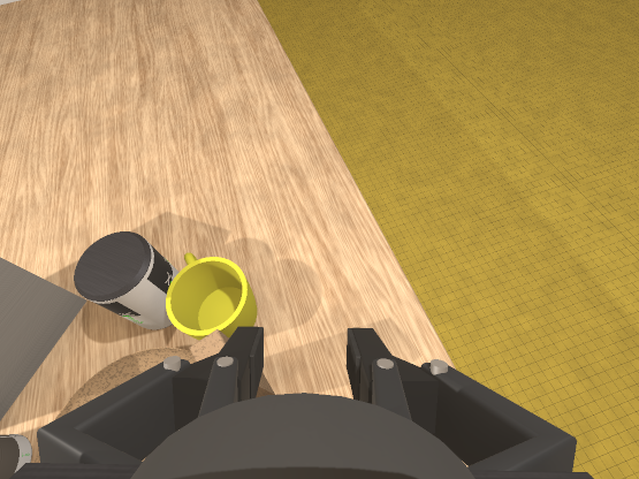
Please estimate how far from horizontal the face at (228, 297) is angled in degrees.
0°
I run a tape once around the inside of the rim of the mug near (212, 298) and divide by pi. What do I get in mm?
73 mm
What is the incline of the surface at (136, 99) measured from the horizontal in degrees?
0°
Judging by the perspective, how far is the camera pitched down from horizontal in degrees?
60°
